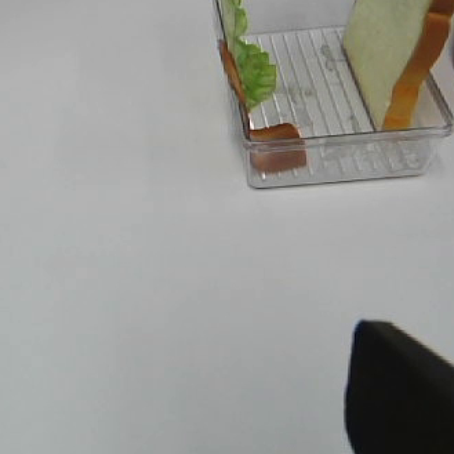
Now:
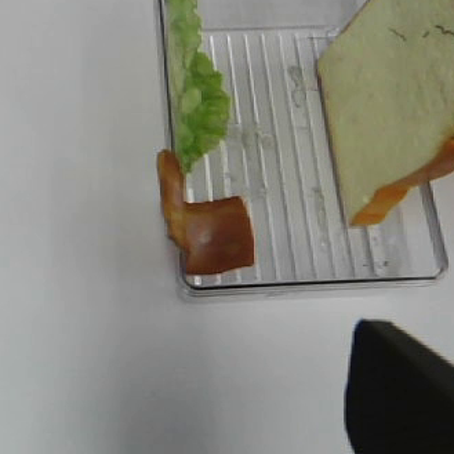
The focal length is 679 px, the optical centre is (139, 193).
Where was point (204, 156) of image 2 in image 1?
[260, 104]
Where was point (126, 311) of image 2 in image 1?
[208, 199]
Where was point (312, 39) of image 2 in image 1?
[336, 32]
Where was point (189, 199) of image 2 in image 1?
[251, 128]
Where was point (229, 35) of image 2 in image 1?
[272, 35]
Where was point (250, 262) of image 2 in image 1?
[304, 164]
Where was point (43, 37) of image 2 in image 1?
[134, 49]
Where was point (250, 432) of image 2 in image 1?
[316, 270]
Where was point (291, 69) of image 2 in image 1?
[322, 48]
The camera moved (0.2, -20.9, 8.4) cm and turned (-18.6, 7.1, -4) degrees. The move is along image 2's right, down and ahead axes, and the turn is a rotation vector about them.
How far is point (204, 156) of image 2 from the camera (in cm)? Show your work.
In image 1: (260, 104)
Lens distortion: small
With the camera's turn undone = (260, 104) rotated by (18.6, -7.1, 4) degrees = (196, -129)
Parallax in y = -129 − 156 = -285 px
Pixels from centre = -129 − 193 = -322 px
Depth = (focal length × move down − pixels from centre × move ahead) / parallax = (679 × (-20.9) − (-322) × 8.4) / (-285) = (-14191.1 − (-2704.8)) / (-285) = -11486.3 / (-285) = 40.3 cm
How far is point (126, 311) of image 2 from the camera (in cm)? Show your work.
In image 1: (208, 199)
Lens distortion: small
With the camera's turn undone = (208, 199) rotated by (18.6, -7.1, 4) degrees = (132, -26)
Parallax in y = -26 − 311 = -337 px
Pixels from centre = -26 − 193 = -219 px
Depth = (focal length × move down − pixels from centre × move ahead) / parallax = (679 × (-20.9) − (-219) × 8.4) / (-337) = (-14191.1 − (-1839.6)) / (-337) = -12351.5 / (-337) = 36.7 cm
